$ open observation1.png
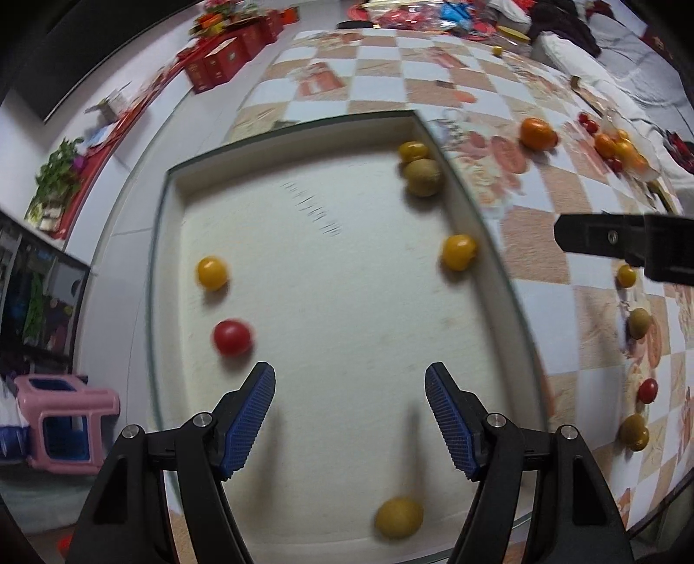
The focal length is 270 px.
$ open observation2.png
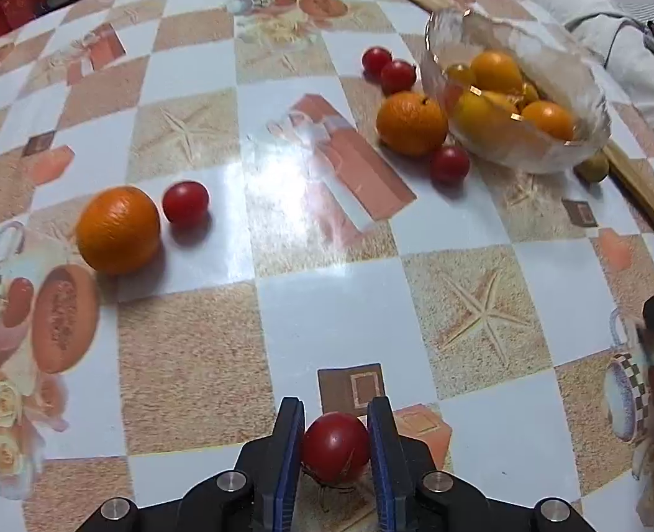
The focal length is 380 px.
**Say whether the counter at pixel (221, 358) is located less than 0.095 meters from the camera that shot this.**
no

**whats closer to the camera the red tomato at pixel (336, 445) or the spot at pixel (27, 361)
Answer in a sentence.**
Measured from the camera, the closer of the red tomato at pixel (336, 445) and the spot at pixel (27, 361) is the red tomato at pixel (336, 445).

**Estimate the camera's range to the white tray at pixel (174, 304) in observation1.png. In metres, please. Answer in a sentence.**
The white tray at pixel (174, 304) in observation1.png sits 0.158 meters from the camera.

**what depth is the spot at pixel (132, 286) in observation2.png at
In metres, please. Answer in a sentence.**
The estimated depth of the spot at pixel (132, 286) in observation2.png from the camera is 0.154 meters.

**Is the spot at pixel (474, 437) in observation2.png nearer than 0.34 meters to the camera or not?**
yes

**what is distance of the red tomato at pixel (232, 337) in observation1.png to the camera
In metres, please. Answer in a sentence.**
From the lens, the red tomato at pixel (232, 337) in observation1.png is about 0.137 meters away.

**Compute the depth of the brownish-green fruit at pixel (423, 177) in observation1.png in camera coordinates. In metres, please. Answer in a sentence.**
Judging by eye, the brownish-green fruit at pixel (423, 177) in observation1.png is 0.161 meters from the camera.

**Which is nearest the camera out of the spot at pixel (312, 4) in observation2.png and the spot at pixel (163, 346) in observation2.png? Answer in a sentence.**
Comparing the spot at pixel (312, 4) in observation2.png with the spot at pixel (163, 346) in observation2.png, the nearer to the camera is the spot at pixel (163, 346) in observation2.png.

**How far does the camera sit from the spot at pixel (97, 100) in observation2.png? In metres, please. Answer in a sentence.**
The scene depth at the spot at pixel (97, 100) in observation2.png is 0.210 meters.

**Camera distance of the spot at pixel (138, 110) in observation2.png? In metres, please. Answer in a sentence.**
The spot at pixel (138, 110) in observation2.png is at a depth of 0.205 meters.

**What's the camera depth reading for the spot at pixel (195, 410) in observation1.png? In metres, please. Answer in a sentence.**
The range from the camera to the spot at pixel (195, 410) in observation1.png is 0.142 meters.

